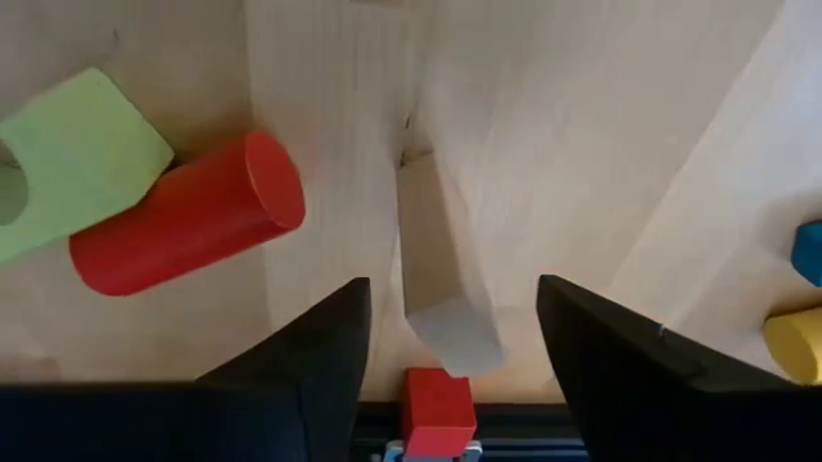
In an image editor, if I drag the gripper horizontally until it overlaps the red wooden cylinder at <188, 213>, which direction, left or right, do I drag? left
If the red wooden cylinder at <188, 213> slides left in the image, does the sideways gap between it and the pale tan wooden bar get smaller? no
